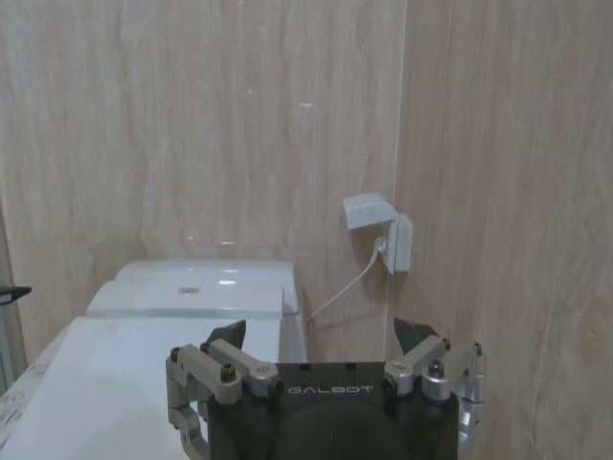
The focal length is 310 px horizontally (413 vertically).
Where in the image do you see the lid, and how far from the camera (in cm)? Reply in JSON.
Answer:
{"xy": [97, 384], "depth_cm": 48.3}

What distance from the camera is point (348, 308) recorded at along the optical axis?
2.980 ft

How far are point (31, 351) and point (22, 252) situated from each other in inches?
8.88

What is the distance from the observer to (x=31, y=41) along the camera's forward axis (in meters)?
0.783

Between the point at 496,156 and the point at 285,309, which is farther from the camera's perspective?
the point at 285,309

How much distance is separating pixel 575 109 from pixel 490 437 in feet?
1.092

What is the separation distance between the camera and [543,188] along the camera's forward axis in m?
0.355

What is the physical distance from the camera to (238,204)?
2.794ft

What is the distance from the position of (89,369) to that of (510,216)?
650 millimetres

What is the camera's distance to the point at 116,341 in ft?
1.750

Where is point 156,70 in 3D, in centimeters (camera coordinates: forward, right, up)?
(78.7, -38.7, 31.3)

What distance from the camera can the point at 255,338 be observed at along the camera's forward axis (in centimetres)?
54.0

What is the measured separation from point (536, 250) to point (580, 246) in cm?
5.4

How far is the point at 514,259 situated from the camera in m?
0.398

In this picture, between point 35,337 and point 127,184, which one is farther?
point 35,337

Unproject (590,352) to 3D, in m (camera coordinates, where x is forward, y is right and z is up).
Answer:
(0.296, 0.268, -0.084)

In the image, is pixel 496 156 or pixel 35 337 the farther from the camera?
pixel 35 337

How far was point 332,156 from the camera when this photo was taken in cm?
83.5
